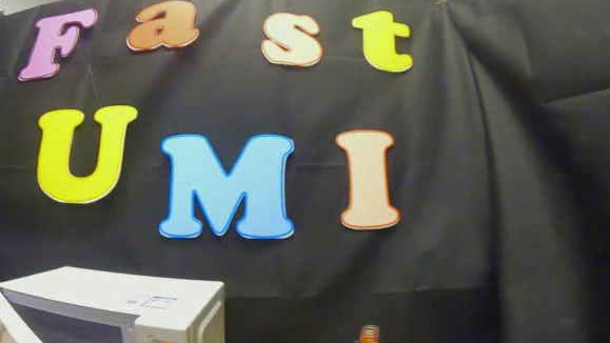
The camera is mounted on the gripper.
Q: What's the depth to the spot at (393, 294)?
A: 860 millimetres
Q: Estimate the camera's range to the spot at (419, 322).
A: 839 millimetres
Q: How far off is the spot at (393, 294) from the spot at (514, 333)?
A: 374 millimetres
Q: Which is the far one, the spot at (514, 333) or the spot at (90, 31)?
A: The spot at (90, 31)
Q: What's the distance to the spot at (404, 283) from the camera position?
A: 868 millimetres
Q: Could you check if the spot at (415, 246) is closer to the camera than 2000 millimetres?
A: Yep
